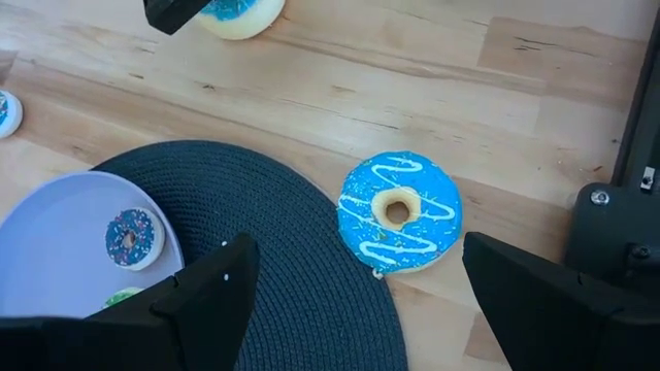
**In standard image coordinates, is the x value of the lavender plate @ x=60, y=274 less than half the image width?**
yes

**Which half of the photo, left or right, would you crop off to get rid of the part of the lavender plate @ x=60, y=274?**
left

